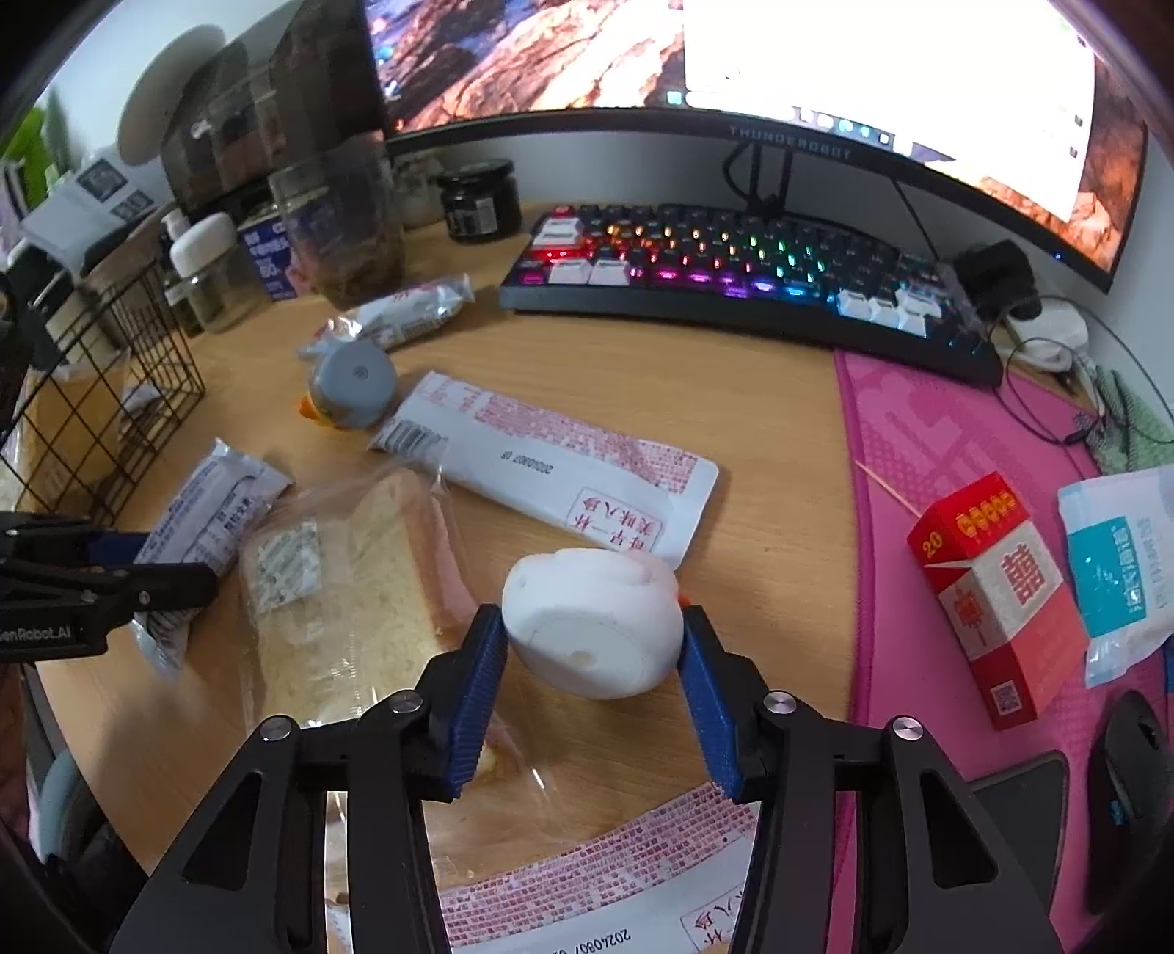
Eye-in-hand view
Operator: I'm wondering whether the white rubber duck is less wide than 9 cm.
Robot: Yes
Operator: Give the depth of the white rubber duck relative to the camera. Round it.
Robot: 10 cm
